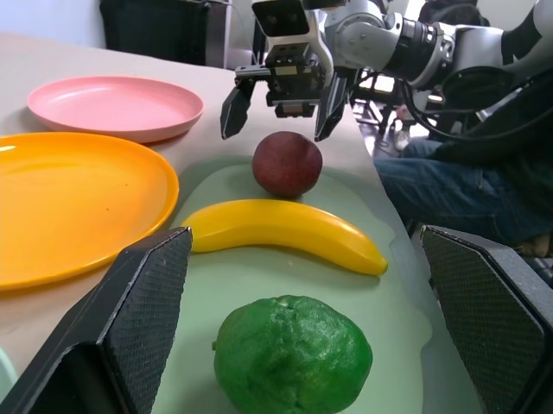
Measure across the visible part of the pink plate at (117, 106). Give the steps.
Real span ≈ 19.8 cm
Opposite edges: (30, 94), (198, 118)
Span in pixels = √((198 − 30)² + (118 − 94)²) = 170 px
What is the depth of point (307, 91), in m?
0.317
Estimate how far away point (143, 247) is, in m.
0.077
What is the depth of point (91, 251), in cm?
22.3
